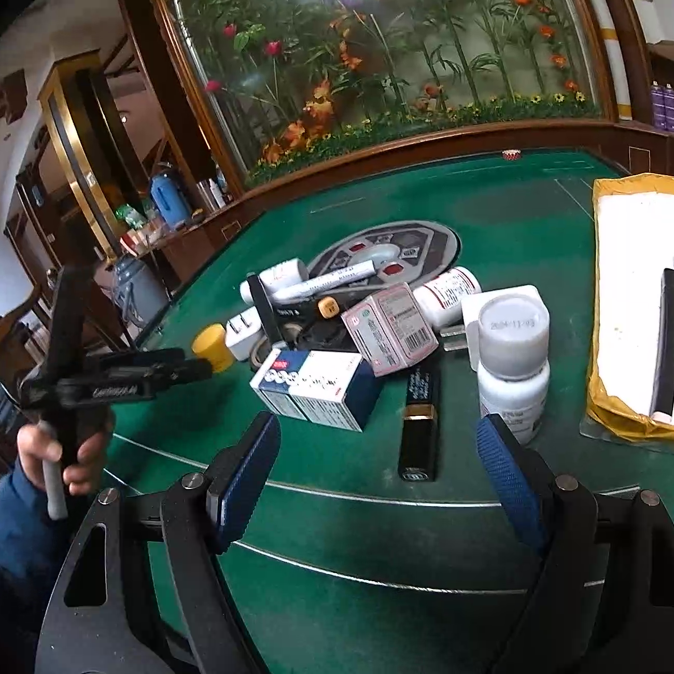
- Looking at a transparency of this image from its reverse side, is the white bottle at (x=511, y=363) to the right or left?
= left
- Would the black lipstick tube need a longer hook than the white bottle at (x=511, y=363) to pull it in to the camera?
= yes
